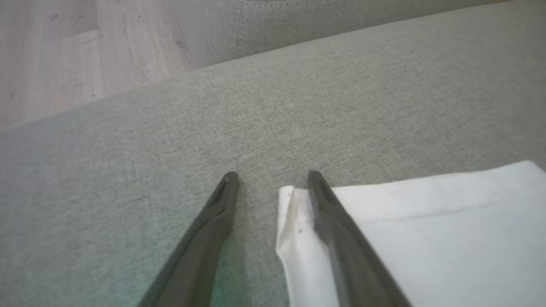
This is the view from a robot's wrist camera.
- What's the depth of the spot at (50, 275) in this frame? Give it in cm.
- 7.9 centimeters
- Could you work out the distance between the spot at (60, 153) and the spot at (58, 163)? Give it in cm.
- 0.6 centimeters
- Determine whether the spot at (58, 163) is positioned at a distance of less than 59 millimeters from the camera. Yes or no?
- no
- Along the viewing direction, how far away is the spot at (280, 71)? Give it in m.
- 0.134 meters
